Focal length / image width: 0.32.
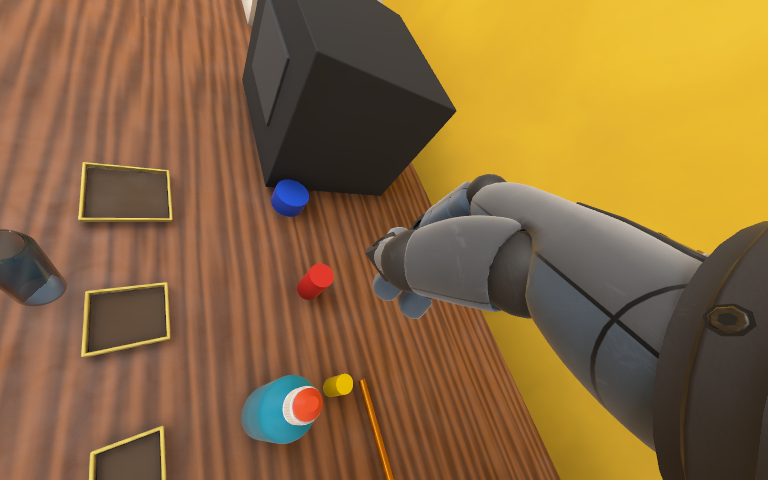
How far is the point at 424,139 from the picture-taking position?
0.464 meters

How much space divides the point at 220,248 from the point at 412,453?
37.4 cm

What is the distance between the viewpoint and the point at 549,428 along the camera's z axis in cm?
76.9

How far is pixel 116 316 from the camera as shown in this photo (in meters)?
0.265

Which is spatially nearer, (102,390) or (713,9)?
(102,390)

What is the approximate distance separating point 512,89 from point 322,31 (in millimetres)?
715

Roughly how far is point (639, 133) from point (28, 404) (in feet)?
3.303

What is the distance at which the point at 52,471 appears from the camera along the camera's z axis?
0.680ft

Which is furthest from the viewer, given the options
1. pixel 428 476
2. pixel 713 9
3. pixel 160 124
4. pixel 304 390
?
pixel 713 9

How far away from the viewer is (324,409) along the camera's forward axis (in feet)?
1.079

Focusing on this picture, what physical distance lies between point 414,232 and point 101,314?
338 mm

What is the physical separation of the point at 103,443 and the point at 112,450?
0.010 metres

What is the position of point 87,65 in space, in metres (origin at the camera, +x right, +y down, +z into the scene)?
(-0.413, -0.243, 0.375)

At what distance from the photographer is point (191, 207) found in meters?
0.359

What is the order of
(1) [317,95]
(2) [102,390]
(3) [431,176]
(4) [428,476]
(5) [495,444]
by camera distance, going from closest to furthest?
(2) [102,390] → (1) [317,95] → (4) [428,476] → (5) [495,444] → (3) [431,176]

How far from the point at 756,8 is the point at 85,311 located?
1.077 m

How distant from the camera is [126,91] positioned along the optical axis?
0.387 metres

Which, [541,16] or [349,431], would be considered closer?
[349,431]

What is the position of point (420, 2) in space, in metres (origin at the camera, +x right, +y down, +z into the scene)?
(0.146, -0.948, 1.075)

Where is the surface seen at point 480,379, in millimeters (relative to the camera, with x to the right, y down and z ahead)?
(175, 254, 490)

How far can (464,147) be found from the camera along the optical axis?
946mm

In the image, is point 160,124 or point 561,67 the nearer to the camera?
point 160,124

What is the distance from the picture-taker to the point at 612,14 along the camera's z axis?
2.057 feet
